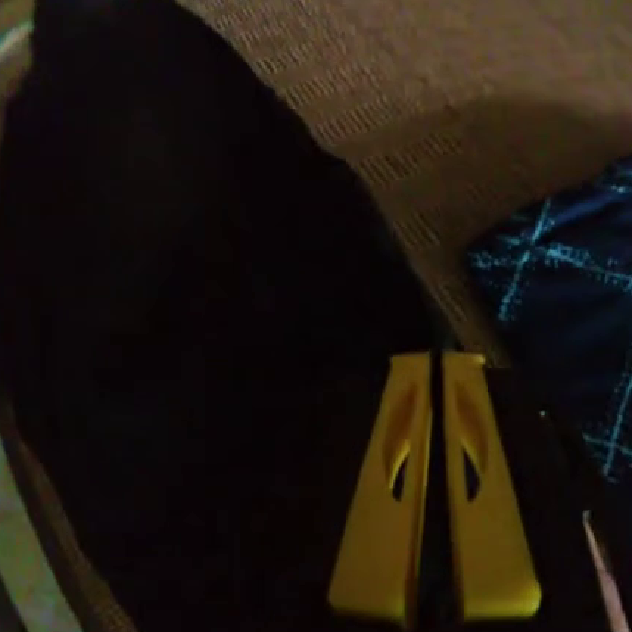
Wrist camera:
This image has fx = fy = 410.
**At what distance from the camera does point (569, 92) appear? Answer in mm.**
About 398 millimetres from the camera.

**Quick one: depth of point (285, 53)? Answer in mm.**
Its depth is about 436 millimetres.

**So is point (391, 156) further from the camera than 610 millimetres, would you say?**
No

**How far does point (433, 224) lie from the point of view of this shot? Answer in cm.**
It's roughly 32.4 centimetres from the lens.

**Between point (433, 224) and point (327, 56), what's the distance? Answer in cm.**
They're about 26.2 centimetres apart.

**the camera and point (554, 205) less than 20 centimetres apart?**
No

